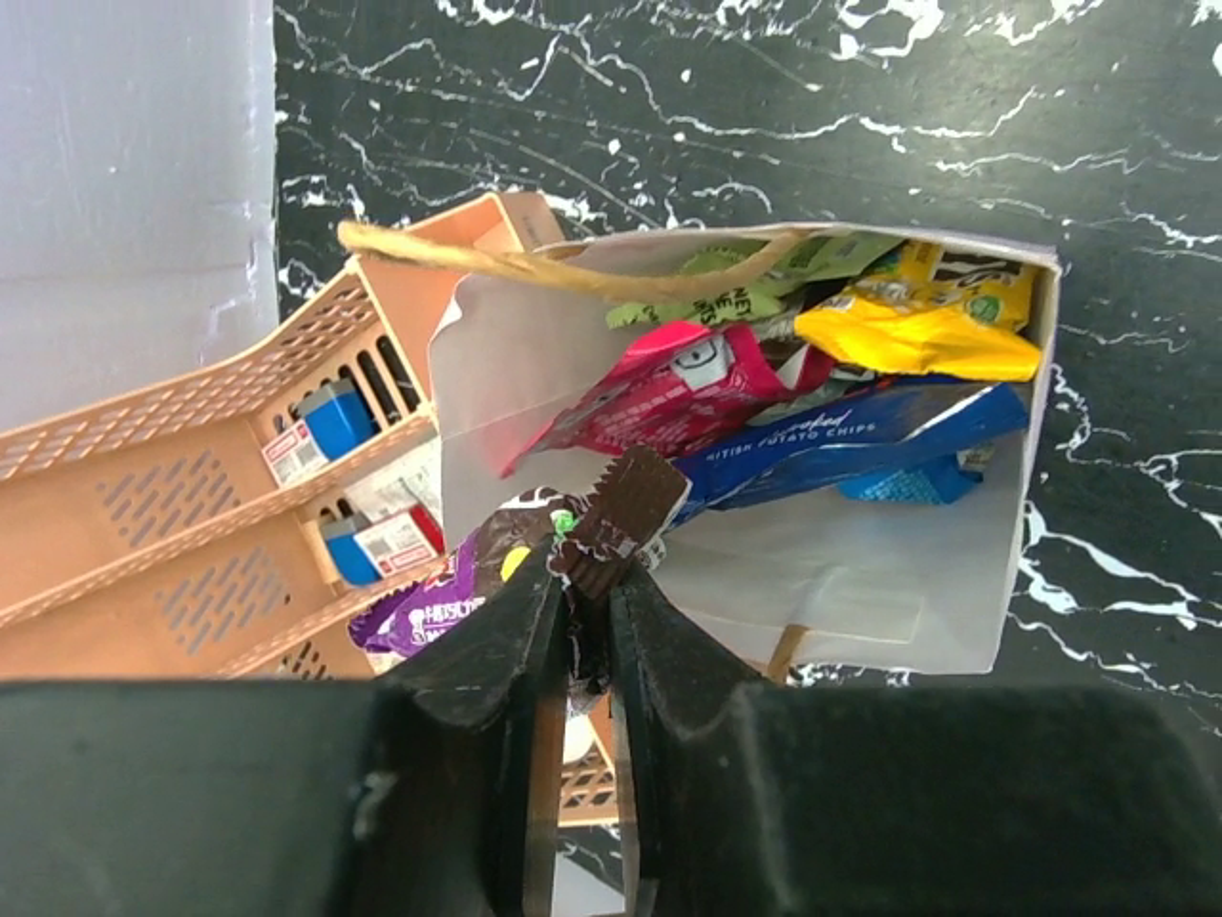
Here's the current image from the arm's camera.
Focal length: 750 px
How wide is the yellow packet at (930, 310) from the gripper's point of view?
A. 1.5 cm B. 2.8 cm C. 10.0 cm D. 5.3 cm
D. 5.3 cm

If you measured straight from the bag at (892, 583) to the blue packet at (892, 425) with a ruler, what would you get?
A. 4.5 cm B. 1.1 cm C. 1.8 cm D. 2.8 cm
A. 4.5 cm

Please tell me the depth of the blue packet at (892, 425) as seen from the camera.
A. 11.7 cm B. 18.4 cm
B. 18.4 cm

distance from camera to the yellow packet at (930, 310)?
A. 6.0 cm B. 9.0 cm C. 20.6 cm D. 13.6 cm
C. 20.6 cm

